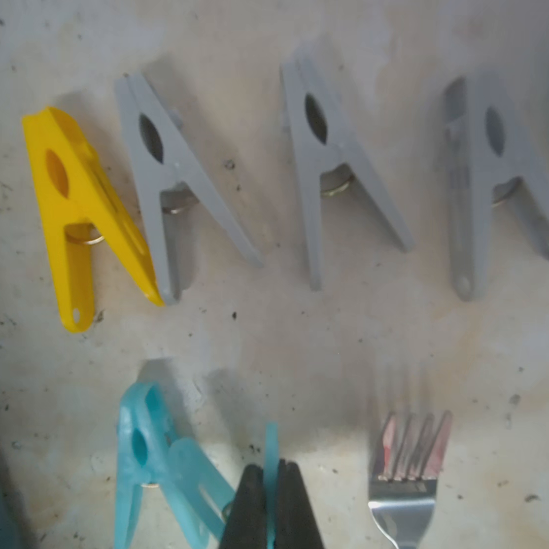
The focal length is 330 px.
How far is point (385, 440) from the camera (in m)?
0.110
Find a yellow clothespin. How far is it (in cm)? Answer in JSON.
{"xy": [79, 200], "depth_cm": 8.6}
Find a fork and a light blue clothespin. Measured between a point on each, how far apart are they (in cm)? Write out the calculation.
Fork: pixel (411, 449), depth ≈ 11.1 cm
Light blue clothespin: pixel (164, 462), depth ≈ 10.0 cm
Difference in the image plane ≈ 7.9 cm
Depth difference = 11.1 - 10.0 = 1.1 cm
Straight-line distance = sqrt(difference in the image plane^2 + depth difference^2) = sqrt(7.9^2 + 1.1^2) = 8.0 cm
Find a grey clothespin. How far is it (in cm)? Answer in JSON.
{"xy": [167, 170], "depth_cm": 8.7}
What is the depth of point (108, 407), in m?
0.109
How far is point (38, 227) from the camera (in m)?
0.099
